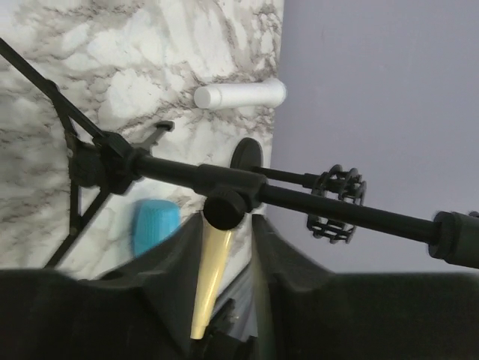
Prompt: how far is the hand from the round knob @ column 224, row 208 at the finger tips
Reply in plain English.
Response: Distance is 0.6 inches.

